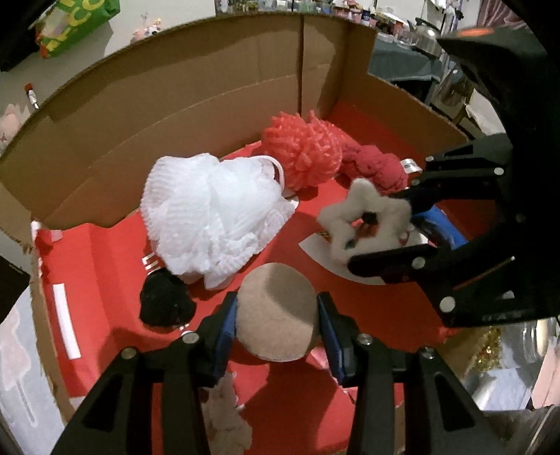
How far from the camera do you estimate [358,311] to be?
135 millimetres

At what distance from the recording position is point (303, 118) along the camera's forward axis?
230 mm

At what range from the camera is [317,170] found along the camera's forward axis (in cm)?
15.9

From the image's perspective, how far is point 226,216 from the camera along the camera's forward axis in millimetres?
109

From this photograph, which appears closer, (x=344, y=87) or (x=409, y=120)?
(x=409, y=120)

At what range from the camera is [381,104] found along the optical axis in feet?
0.648

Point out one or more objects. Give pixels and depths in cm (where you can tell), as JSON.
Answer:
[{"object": "green bag", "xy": [77, 19]}, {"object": "beige oval sponge", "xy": [278, 314], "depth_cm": 9.7}, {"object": "white toy", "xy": [363, 217], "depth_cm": 14.2}, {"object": "open cardboard box", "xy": [192, 76], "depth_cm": 12.8}, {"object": "black pompom", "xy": [165, 303], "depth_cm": 10.8}, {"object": "glass jar", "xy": [520, 351]}]

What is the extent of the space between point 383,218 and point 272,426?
0.498ft

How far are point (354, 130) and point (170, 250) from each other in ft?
0.767

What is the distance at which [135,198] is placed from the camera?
171mm

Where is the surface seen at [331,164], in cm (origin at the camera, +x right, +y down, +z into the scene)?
(3.8, -4.7, 15.5)

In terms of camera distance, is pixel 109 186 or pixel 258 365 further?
pixel 109 186

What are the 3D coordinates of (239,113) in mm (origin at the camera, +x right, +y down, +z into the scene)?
(-37, -106, 183)

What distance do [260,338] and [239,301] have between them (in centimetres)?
2.3

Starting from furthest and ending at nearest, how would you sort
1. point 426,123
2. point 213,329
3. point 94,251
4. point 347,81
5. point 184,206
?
1. point 347,81
2. point 426,123
3. point 94,251
4. point 184,206
5. point 213,329

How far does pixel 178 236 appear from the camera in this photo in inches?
4.16

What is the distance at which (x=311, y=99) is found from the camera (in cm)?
21.4

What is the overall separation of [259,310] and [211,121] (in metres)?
0.160
